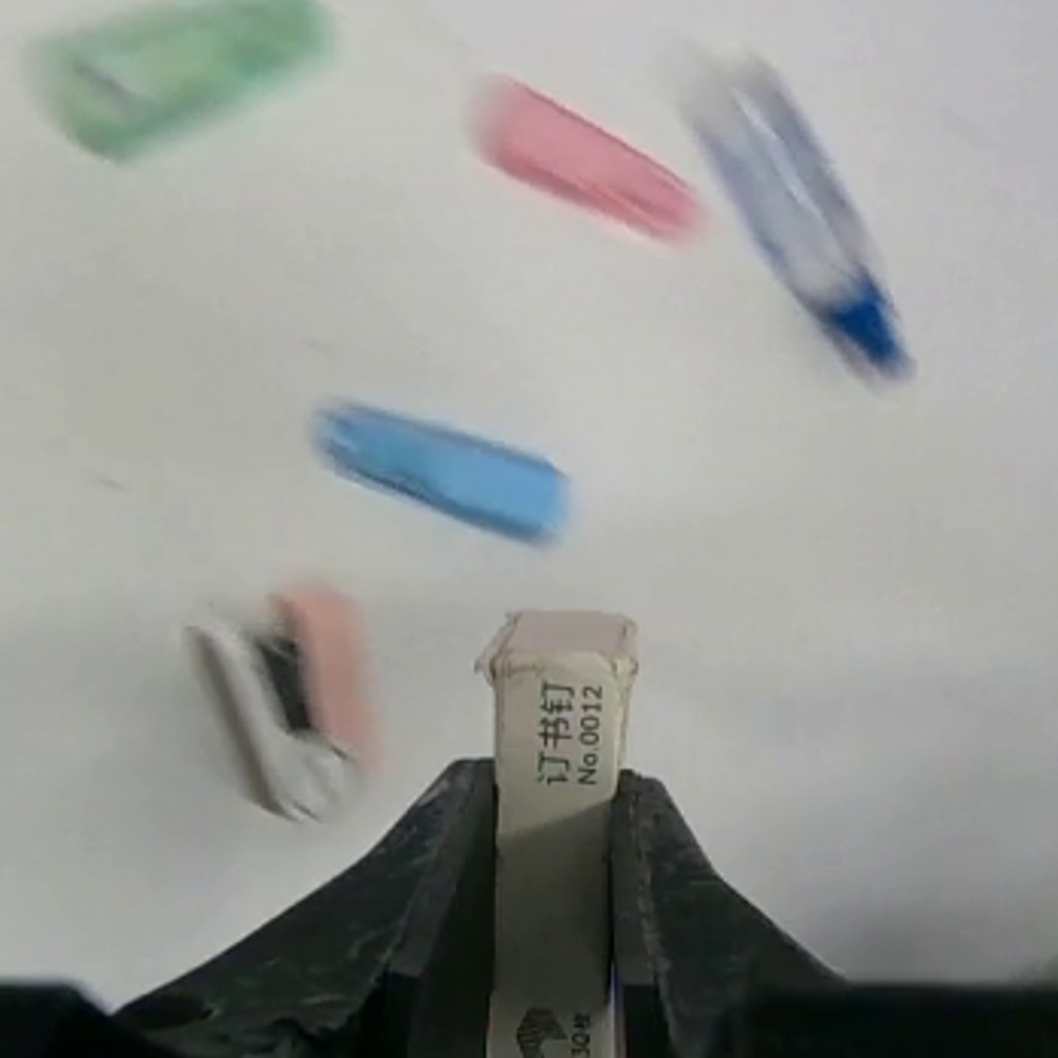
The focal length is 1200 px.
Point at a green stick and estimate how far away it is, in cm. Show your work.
Location: (183, 65)
Opposite edges: (166, 2), (203, 121)
Apparent span = √((203 - 166)² + (121 - 2)²) = 125 px
True span ≈ 3.4 cm
Distance = focal length × true span / apparent span = 1200 × 3.4 / 125 = 32.6 cm
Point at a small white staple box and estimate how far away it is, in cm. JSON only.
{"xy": [554, 746], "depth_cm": 13.6}
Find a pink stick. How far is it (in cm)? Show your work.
Location: (582, 159)
Opposite edges: (472, 107), (698, 220)
Apparent span = √((698 - 472)² + (220 - 107)²) = 253 px
True span ≈ 9.3 cm
Distance = focal length × true span / apparent span = 1200 × 9.3 / 253 = 44.1 cm
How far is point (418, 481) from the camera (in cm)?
37.4
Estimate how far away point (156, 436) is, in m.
0.34
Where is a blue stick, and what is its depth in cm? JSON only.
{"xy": [439, 472], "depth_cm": 37.7}
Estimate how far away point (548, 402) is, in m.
0.41
